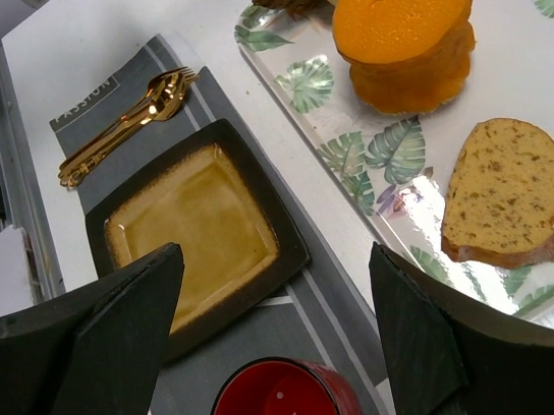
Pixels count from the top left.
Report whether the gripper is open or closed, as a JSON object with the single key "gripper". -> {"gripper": "open"}
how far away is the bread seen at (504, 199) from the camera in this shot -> about 29.3 cm
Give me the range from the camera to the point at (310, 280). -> about 34.9 cm
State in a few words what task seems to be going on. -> Setting a table or serving food
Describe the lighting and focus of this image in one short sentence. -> The scene is moderately lit and mostly in focus, with a bright glare spot on the leaf-patterned tray.
